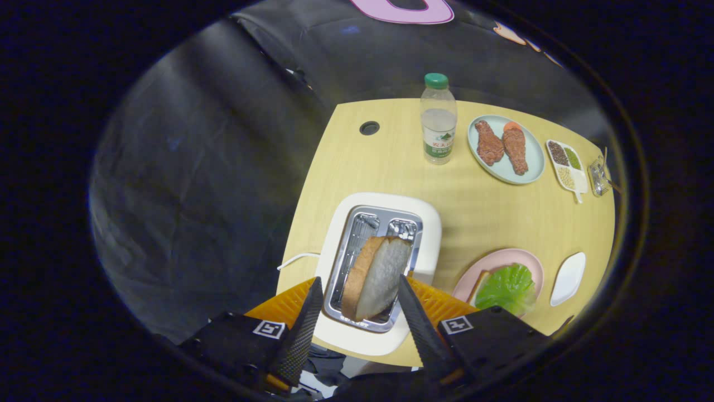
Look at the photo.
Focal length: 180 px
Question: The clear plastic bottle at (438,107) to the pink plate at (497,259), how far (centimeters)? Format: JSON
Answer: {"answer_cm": 31.0}

